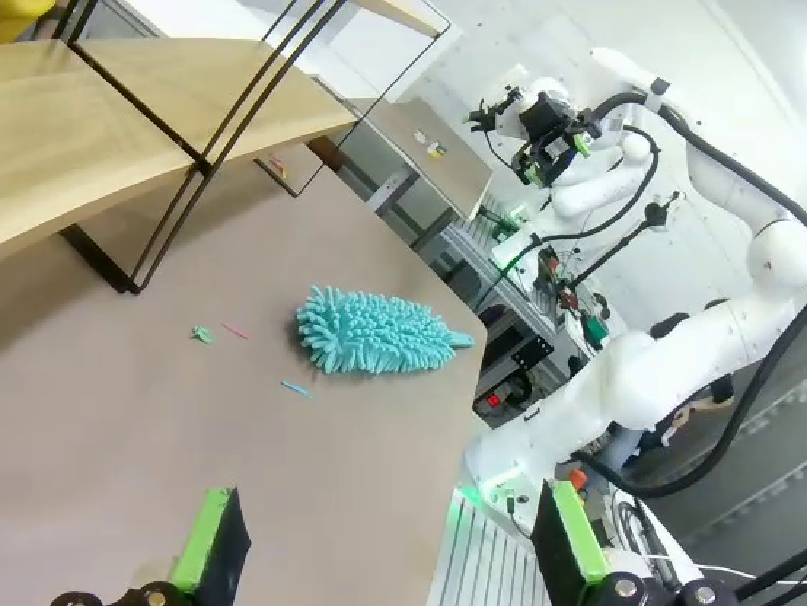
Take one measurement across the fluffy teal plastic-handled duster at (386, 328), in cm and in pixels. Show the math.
Physical span ≈ 10.1 cm
Opposite edges: (386, 297), (386, 372)
Span in the image = 372 − 297 = 75 px
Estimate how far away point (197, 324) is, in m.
0.512
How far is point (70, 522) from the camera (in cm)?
31.2
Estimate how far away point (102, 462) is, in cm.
35.7
